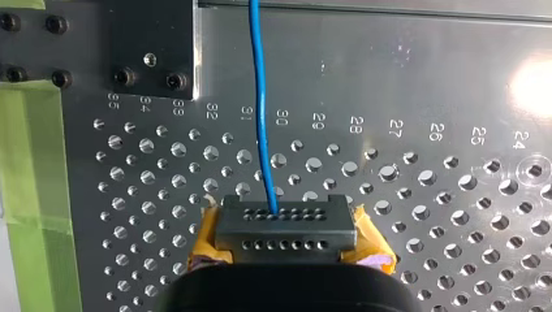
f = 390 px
<question>Point x=369, y=170: less than 20 inches from camera? Reply YES or NO.</question>
<answer>YES</answer>
<question>between point x=223, y=99 and point x=38, y=265 which is further from camera</question>
<answer>Point x=38, y=265.</answer>
<question>At what distance from the camera does point x=452, y=137 appear in inches?</question>
<answer>The camera is 7.9 inches from point x=452, y=137.</answer>
<question>Point x=162, y=17: more than 4 inches from the lens or not? Reply YES or NO.</question>
<answer>YES</answer>
<question>Find the depth of point x=18, y=164. Give it in inches.</question>
<answer>10.0 inches or so.</answer>
<question>If you stretched a string from point x=223, y=99 straight to point x=18, y=164, how long would it be in inches?</question>
<answer>Best guess: 5.8 inches.</answer>
